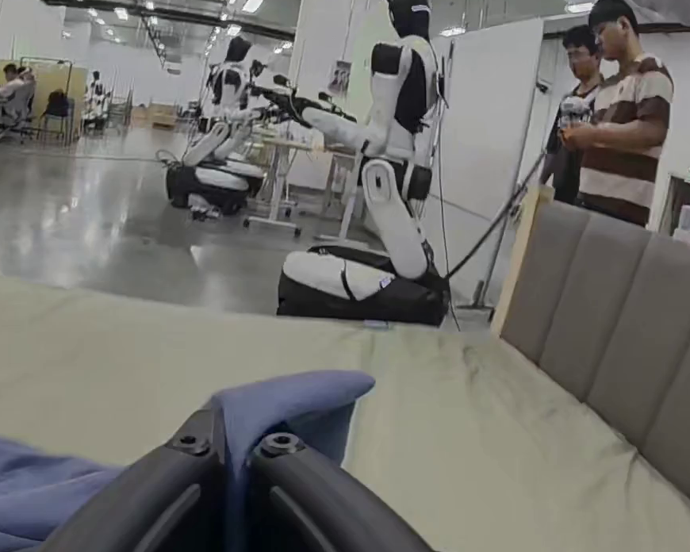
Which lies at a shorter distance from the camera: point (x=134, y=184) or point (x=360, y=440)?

point (x=360, y=440)

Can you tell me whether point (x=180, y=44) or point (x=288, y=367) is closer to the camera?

point (x=288, y=367)

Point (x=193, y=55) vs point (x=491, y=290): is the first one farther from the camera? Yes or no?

Yes

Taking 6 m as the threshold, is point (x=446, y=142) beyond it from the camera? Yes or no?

No

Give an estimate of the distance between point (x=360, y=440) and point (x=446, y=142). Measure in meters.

2.96

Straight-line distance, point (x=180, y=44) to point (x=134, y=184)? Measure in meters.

4.19

